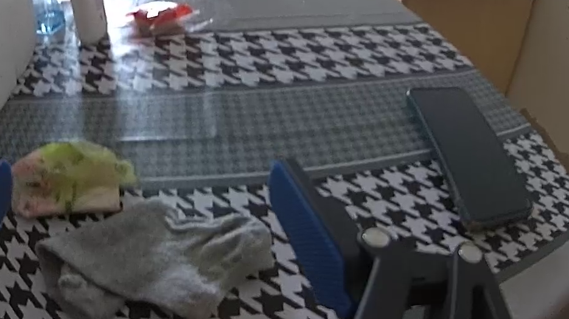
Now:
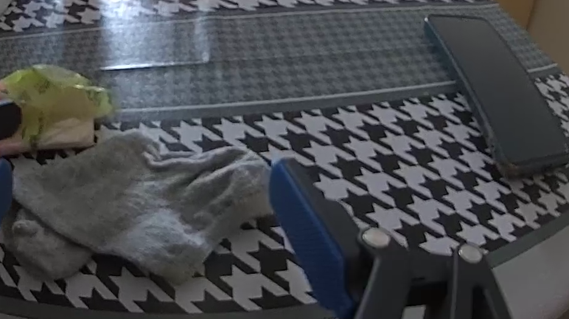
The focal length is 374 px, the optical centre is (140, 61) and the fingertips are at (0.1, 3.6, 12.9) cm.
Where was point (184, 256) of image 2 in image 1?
[202, 301]
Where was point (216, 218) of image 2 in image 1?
[227, 271]
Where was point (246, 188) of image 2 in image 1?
[252, 247]
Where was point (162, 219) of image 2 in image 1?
[183, 272]
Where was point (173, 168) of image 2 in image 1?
[191, 231]
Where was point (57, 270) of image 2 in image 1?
[98, 315]
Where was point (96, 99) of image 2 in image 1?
[122, 170]
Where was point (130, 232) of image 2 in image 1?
[157, 283]
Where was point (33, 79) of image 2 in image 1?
[67, 152]
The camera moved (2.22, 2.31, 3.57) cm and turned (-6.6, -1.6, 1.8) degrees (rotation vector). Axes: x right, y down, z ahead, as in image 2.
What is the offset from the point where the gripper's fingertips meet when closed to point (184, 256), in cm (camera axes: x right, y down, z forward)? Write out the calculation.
Match in image 1: (202, 301)
Lens distortion: too large to triangulate
Depth ≈ 13.6 cm
Right of the camera ≈ 1.8 cm
Down from the camera ≈ 7.9 cm
From the fingertips = (right, down, depth) − fingertips = (1.8, 7.9, 13.6) − (0.1, 3.6, 12.9) = (1.7, 4.3, 0.7) cm
Would closing now pinch that exact spot? no
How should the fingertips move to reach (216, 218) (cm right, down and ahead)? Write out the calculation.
Match in image 1: (227, 271)
Lens distortion: too large to triangulate
Depth ≈ 15.1 cm
Right of the camera ≈ 3.3 cm
Down from the camera ≈ 6.9 cm
From the fingertips = (right, down, depth) − fingertips = (3.3, 6.9, 15.1) − (0.1, 3.6, 12.9) = (3.2, 3.3, 2.2) cm
Would closing now pinch that exact spot? no
